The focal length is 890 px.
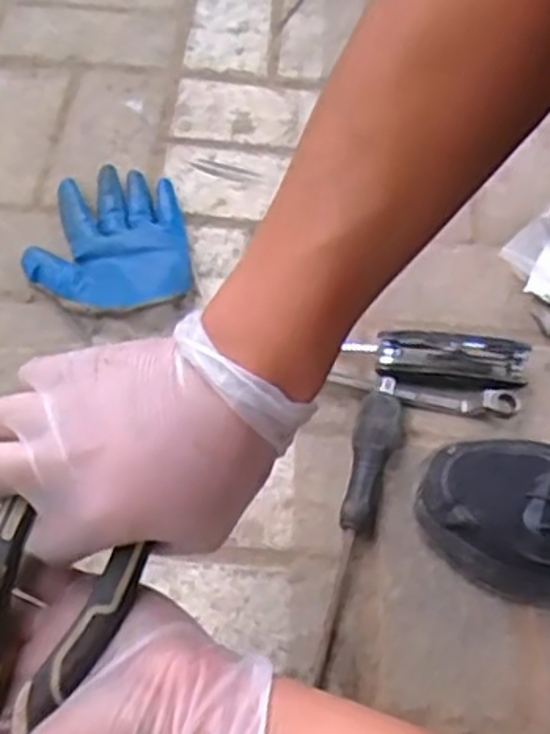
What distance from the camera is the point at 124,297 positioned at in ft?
2.232

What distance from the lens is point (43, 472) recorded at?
0.357m

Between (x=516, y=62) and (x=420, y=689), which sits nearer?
(x=516, y=62)

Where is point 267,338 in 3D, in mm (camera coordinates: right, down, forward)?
(-3, -11, 337)

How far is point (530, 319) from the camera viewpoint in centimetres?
71.1

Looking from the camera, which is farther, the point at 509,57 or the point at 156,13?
the point at 156,13

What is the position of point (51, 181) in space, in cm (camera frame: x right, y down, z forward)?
(-19.7, -16.3, 77.0)

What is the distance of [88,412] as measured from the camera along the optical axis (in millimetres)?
358

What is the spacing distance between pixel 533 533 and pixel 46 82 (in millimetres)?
596

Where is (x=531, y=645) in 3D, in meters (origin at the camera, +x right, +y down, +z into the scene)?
(0.164, 0.176, 0.583)

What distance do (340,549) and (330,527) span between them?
0.017 m

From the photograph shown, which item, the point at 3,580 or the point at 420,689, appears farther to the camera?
the point at 420,689

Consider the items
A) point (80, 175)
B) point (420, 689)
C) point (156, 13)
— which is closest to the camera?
point (420, 689)

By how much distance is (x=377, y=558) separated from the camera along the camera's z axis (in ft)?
2.000

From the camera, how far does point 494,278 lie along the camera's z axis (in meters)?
0.737

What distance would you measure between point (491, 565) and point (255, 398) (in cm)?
30.3

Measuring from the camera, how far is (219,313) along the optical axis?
351mm

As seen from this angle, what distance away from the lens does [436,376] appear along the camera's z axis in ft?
2.217

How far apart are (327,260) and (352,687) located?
13.31 inches

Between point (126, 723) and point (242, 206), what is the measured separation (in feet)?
1.657

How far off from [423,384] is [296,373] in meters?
0.348

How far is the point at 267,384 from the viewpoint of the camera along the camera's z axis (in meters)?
0.343

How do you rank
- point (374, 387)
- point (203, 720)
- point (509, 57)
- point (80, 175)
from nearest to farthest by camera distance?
point (509, 57) < point (203, 720) < point (374, 387) < point (80, 175)
